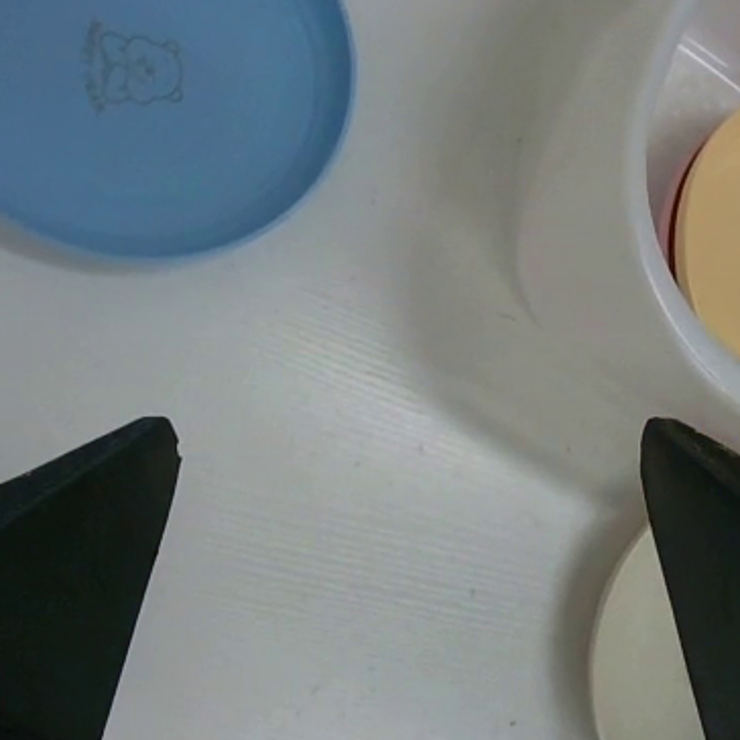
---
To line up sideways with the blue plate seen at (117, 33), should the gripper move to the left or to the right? Left
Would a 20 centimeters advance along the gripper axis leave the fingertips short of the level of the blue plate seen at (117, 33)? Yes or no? Yes
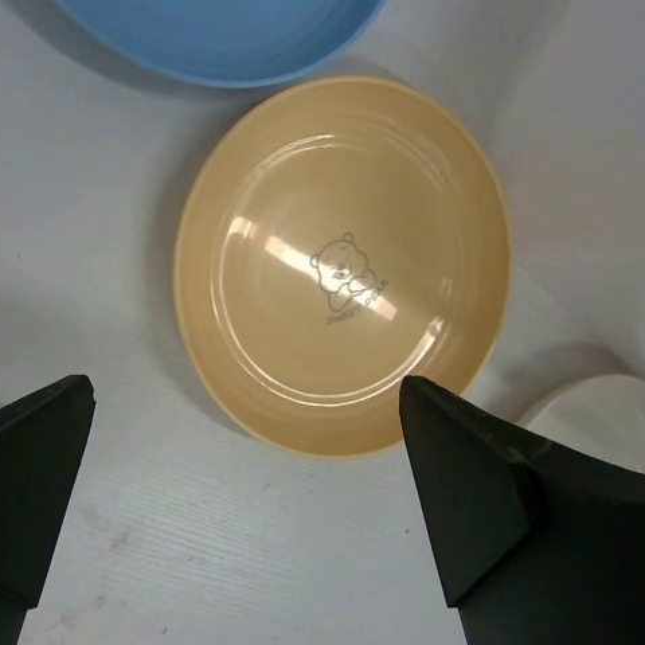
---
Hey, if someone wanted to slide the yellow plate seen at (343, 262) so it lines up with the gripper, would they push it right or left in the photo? Left
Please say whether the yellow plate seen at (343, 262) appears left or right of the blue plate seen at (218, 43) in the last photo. Right
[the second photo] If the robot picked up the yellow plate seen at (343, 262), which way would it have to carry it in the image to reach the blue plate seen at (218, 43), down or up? Up
